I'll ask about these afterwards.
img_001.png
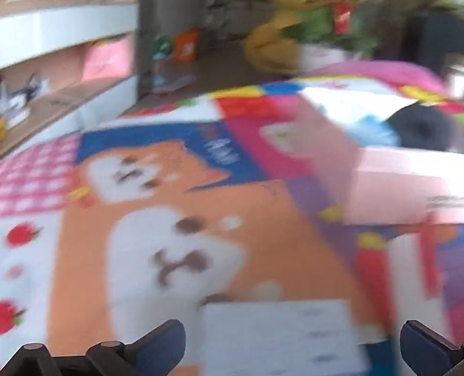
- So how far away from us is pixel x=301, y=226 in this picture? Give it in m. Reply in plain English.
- I'd say 0.265 metres.
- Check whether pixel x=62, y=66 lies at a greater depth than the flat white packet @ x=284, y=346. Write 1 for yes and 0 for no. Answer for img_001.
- 1
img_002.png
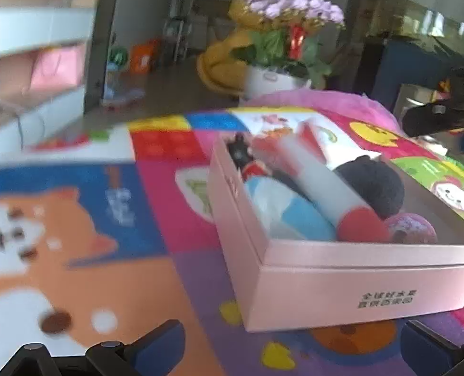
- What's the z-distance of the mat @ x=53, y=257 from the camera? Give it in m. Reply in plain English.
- Looks like 0.242 metres.
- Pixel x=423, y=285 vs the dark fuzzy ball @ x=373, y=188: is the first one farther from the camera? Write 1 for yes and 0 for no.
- 0
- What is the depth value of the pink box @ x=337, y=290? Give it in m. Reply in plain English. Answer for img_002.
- The camera is 0.200 metres from the pink box @ x=337, y=290.
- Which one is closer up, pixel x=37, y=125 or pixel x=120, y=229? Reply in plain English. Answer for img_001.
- Pixel x=120, y=229 sits closer.
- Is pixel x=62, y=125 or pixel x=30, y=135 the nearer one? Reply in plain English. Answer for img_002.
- That's pixel x=30, y=135.
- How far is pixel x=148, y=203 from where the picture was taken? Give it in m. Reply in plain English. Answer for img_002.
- Depth: 0.335 metres.
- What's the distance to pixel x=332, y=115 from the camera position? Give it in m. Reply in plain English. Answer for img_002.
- I'd say 0.716 metres.
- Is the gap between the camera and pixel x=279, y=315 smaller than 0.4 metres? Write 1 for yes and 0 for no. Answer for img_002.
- 1
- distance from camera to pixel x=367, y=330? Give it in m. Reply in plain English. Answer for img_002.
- Somewhere near 0.216 metres.
